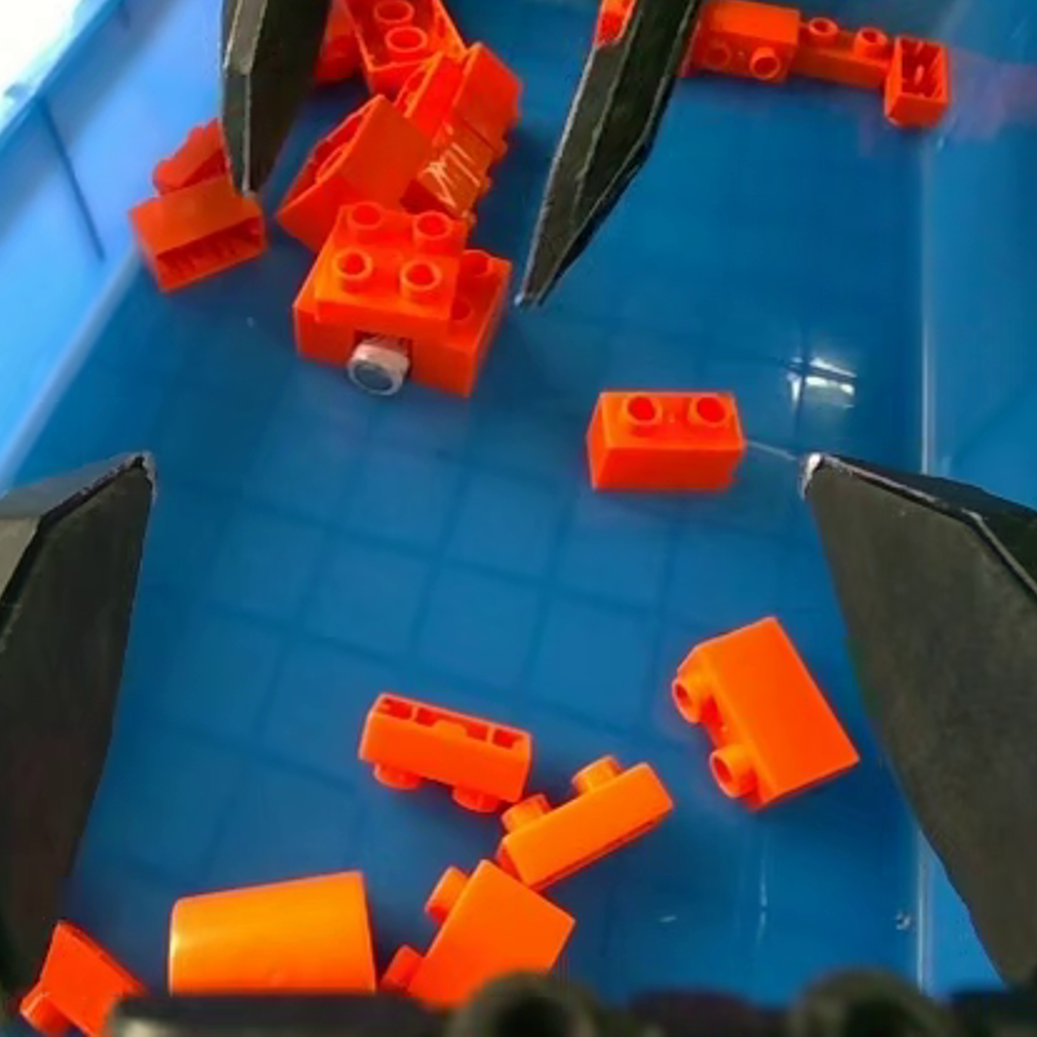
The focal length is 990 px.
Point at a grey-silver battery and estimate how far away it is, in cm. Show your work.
Pixel: (378, 366)
Endpoints: (351, 352), (405, 379)
Span in pixels = sqrt((405 - 351)^2 + (379 - 352)^2) = 60 px
Real span: about 1.4 cm
Depth = focal length * real span / span in pixels = 990 * 1.4 / 60 = 23.1 cm
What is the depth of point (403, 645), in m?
0.20
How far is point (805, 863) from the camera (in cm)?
17.9
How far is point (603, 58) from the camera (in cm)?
18.3
